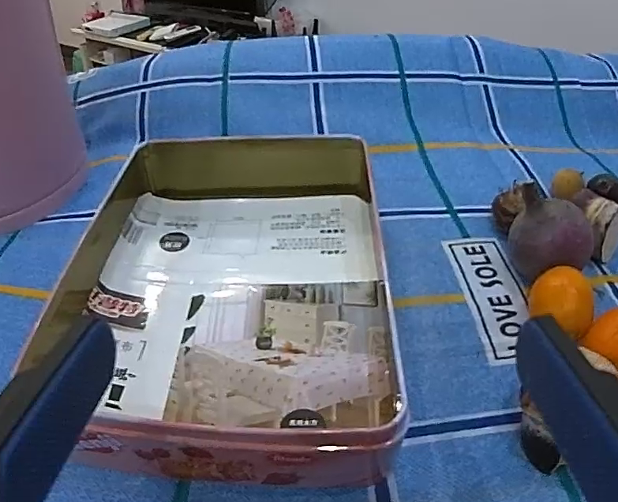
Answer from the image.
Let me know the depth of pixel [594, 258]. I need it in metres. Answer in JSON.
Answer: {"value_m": 0.265}
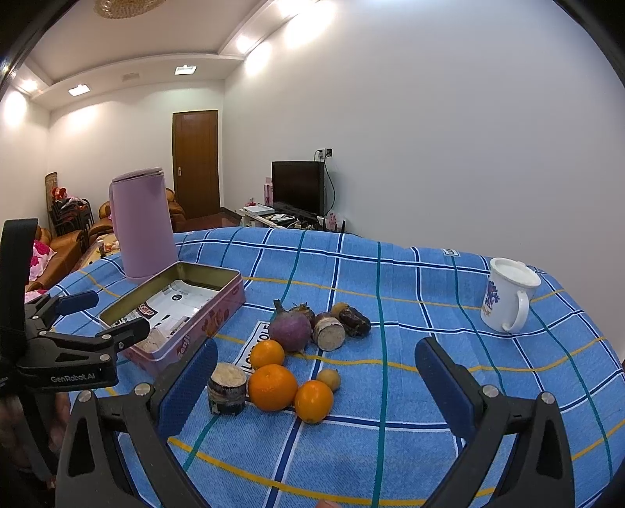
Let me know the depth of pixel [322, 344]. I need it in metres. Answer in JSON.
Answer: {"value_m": 0.273}
